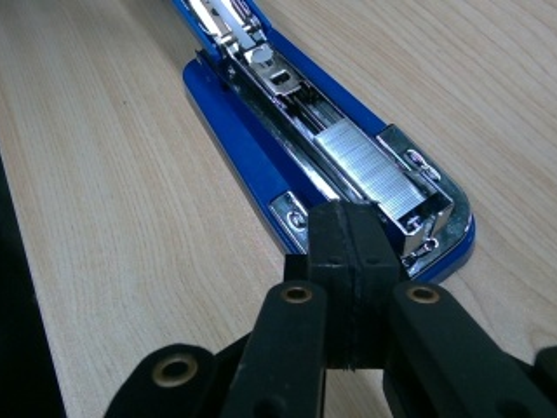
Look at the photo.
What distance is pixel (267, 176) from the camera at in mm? 135 mm.
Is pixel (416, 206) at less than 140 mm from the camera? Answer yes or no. Yes.
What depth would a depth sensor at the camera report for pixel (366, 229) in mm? 86 mm.
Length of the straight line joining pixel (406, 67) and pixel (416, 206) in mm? 91 mm.
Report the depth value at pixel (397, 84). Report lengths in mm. 159 mm.
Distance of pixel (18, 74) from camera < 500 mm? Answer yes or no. Yes.
